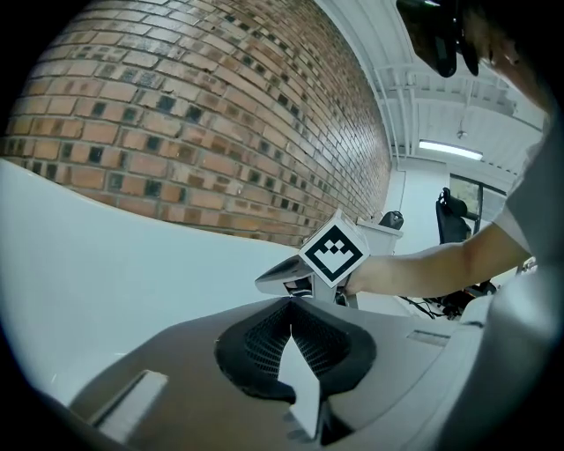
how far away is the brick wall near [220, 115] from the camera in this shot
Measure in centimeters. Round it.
That's 31 centimeters.
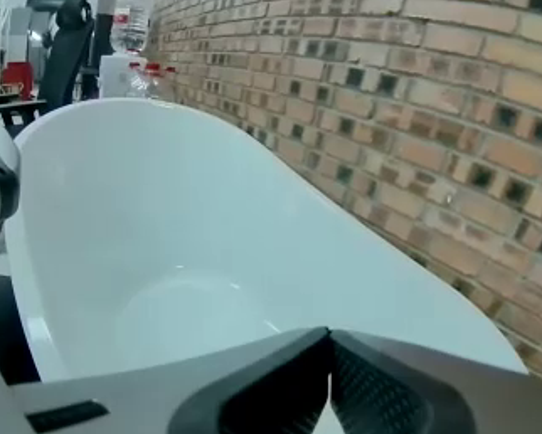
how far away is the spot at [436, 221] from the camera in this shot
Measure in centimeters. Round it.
That's 45 centimeters.
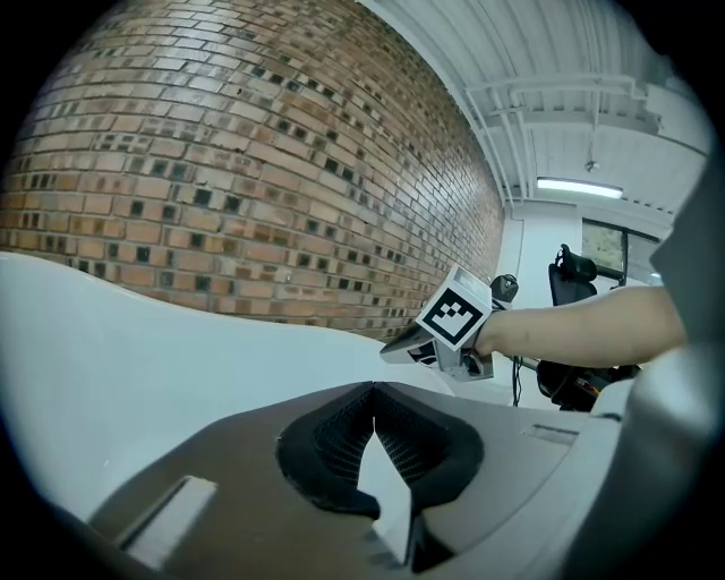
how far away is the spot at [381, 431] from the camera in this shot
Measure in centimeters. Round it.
That's 9 centimeters.
